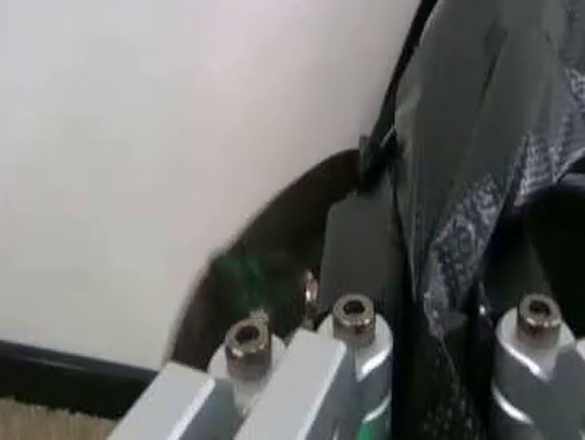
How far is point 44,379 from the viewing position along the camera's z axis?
0.495 metres

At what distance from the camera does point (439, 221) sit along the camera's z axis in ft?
0.314

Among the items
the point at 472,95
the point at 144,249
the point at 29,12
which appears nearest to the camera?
the point at 472,95

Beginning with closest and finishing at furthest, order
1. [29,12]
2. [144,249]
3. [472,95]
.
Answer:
[472,95] < [29,12] < [144,249]

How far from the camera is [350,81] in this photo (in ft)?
1.271

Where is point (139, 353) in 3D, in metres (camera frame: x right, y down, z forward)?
(-0.133, 0.088, 0.493)

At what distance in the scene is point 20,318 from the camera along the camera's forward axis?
1.513 feet

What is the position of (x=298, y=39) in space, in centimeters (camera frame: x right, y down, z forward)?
(0.6, -9.6, 37.0)

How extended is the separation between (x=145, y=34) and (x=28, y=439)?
0.294 metres

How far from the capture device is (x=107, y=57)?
1.202 ft

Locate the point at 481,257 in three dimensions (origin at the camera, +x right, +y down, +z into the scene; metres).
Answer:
(0.035, 0.005, 0.093)

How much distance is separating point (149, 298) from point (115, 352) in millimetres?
56

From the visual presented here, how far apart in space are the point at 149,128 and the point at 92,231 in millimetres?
83

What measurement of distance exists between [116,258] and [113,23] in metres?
0.149

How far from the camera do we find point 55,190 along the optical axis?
0.410 meters

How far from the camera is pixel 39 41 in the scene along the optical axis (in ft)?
1.175

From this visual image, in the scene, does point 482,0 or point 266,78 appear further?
point 266,78

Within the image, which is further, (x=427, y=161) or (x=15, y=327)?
(x=15, y=327)

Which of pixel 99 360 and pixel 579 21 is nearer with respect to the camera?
pixel 579 21

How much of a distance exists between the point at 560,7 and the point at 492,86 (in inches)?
0.93

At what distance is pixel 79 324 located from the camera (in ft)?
1.546

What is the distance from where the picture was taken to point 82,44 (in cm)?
36.2

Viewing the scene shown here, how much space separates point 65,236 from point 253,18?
0.641 feet
